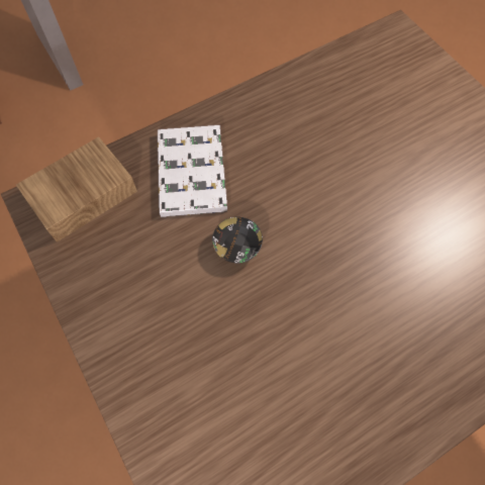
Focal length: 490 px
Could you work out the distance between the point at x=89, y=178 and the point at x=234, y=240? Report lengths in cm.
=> 36.4 cm
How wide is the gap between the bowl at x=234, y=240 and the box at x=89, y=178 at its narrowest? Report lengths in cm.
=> 22.8 cm
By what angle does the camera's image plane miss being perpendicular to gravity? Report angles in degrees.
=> 26 degrees
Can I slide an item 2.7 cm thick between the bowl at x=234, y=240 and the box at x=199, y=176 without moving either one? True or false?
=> True
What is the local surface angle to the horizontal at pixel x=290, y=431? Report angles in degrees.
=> 0 degrees
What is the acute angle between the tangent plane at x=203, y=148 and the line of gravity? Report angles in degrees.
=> 90 degrees
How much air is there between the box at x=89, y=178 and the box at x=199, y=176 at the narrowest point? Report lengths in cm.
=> 5.5 cm
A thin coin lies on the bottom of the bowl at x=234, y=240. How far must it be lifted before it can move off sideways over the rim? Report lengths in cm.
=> 3.2 cm
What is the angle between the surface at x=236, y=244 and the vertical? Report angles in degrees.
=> 90 degrees
